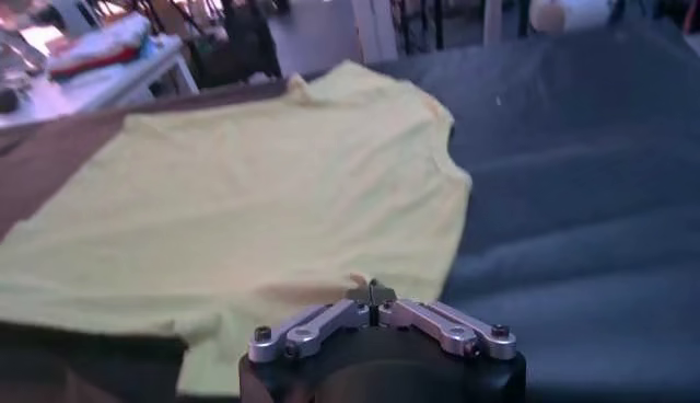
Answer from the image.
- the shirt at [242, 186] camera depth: 0.506 metres
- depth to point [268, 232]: 0.415 metres
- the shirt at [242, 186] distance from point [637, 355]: 0.455 metres
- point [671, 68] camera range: 0.524 metres
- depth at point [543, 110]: 0.510 metres
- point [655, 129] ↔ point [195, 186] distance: 0.606 metres
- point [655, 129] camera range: 0.422 metres
